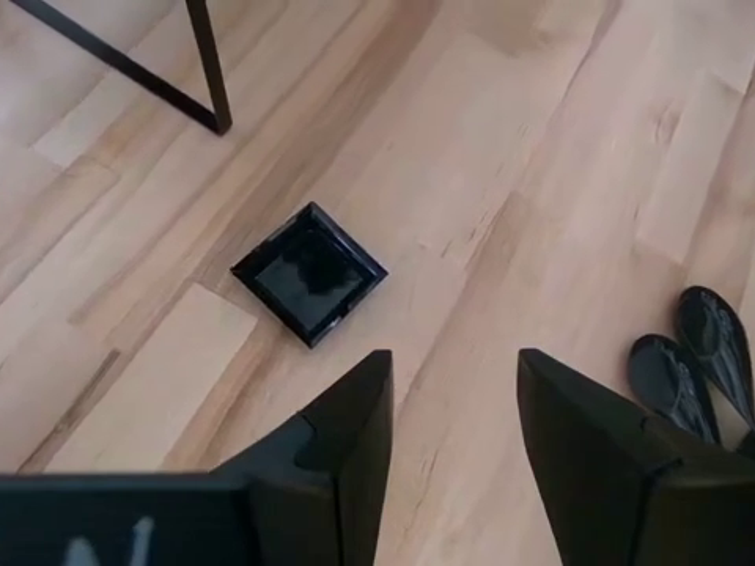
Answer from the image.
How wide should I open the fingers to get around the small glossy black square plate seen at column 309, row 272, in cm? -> 6.1cm
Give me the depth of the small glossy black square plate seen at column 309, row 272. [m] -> 0.292m
